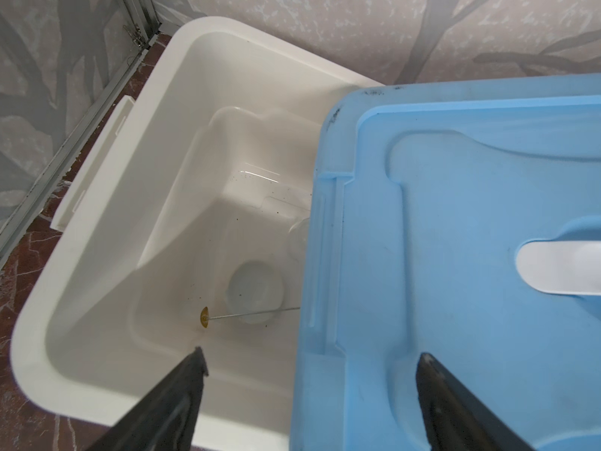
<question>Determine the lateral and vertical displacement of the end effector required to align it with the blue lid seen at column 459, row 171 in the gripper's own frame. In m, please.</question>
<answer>In the gripper frame, pointing the fingers straight at the blue lid seen at column 459, row 171 calls for a shift of 0.090 metres to the right and 0.047 metres up.</answer>
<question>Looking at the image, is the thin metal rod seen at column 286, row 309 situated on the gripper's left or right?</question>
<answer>The thin metal rod seen at column 286, row 309 lies to the gripper's left.</answer>
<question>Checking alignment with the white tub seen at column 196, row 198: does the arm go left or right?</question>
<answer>Relative to the end effector, the white tub seen at column 196, row 198 falls on the left.</answer>
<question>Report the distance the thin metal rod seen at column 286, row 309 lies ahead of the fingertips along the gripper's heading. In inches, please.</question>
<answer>The gripper's remaining advance to be level with the thin metal rod seen at column 286, row 309 is 6.7 inches.</answer>
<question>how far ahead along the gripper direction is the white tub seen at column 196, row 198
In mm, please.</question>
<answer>The approach depth from the fingertips to the white tub seen at column 196, row 198 is about 171 millimetres.</answer>
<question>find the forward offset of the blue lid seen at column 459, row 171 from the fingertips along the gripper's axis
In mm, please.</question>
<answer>Along where the gripper points, the separation between its tips and the blue lid seen at column 459, row 171 is 83 millimetres.</answer>
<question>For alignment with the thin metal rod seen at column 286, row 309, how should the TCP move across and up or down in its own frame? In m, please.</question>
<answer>To center the thin metal rod seen at column 286, row 309 on the tool axis, the gripper moves 0.024 metres to the left and 0.135 metres down.</answer>
